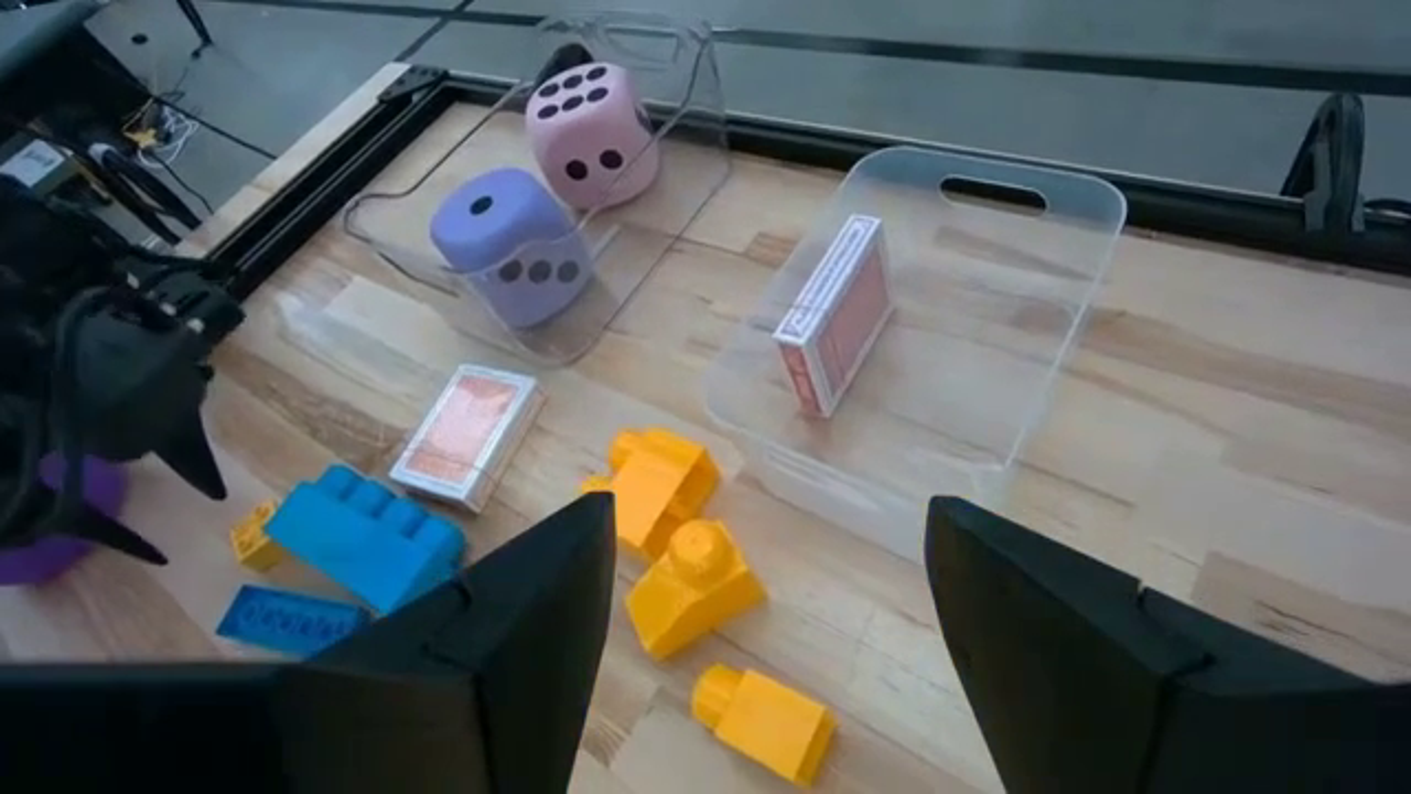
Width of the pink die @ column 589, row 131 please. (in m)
0.084 m.

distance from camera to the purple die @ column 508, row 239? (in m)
0.457 m.

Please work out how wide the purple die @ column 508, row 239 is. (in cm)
7.6 cm.

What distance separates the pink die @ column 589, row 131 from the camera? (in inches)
20.3 in.

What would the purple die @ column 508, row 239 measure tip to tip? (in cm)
10.8 cm.

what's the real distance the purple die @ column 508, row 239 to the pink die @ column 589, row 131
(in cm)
11.6 cm.

